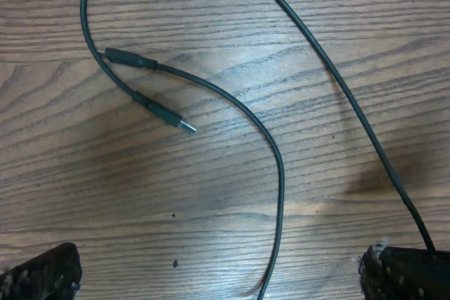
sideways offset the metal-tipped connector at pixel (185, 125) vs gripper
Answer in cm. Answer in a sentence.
I'd say 2.9 cm to the left.

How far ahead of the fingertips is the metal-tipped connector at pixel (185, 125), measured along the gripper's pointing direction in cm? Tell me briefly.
About 13.5 cm along the axis.

